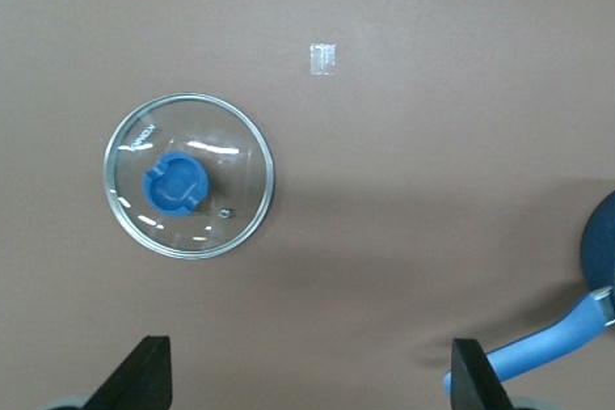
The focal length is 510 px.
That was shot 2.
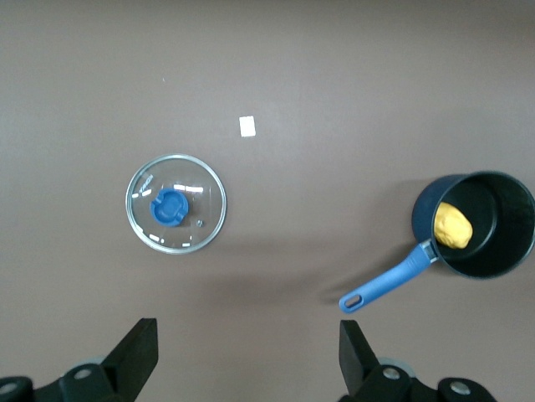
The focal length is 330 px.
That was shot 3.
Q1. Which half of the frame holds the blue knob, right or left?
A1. left

